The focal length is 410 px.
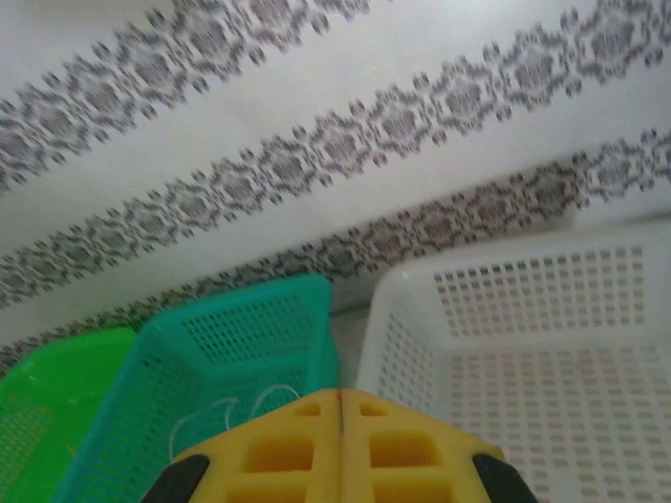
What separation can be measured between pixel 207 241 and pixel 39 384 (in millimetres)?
369

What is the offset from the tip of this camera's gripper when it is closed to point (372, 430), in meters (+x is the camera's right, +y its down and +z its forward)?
(0.006, -0.005, -0.022)

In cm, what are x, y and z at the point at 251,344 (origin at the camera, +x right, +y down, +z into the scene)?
(-10.3, 10.8, 50.4)

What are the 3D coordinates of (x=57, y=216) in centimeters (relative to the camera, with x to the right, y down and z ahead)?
(-31.9, -4.5, 46.7)

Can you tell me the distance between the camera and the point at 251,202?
0.448 metres

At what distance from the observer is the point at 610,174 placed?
408 mm

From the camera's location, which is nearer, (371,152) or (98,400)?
(371,152)

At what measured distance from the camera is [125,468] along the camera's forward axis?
0.424 metres

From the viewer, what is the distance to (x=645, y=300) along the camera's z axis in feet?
1.094

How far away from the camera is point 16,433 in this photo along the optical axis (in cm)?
56.8

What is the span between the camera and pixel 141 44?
1.122 feet

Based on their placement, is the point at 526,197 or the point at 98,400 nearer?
the point at 526,197

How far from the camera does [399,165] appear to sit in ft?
1.346

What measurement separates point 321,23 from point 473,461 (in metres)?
0.344

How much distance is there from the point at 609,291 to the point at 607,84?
177 mm

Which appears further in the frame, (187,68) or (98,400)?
(98,400)

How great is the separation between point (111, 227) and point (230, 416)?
260 millimetres

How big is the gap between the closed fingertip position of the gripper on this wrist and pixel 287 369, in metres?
0.420

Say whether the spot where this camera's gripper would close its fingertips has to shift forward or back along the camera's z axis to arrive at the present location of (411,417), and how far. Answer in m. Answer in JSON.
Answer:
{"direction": "back", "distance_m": 0.018}

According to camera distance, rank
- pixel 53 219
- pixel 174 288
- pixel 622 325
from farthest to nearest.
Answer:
pixel 174 288, pixel 53 219, pixel 622 325

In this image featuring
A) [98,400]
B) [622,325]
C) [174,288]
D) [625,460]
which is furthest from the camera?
[98,400]

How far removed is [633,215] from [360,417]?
487 mm

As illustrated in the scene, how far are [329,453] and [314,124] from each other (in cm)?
35.6

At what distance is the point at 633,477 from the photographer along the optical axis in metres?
0.290

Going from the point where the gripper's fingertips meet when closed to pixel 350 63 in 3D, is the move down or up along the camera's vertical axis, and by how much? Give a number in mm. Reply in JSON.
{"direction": "up", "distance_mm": 198}

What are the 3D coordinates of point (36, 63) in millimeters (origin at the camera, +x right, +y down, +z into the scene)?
(-261, -168, 356)

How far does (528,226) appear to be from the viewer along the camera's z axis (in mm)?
455
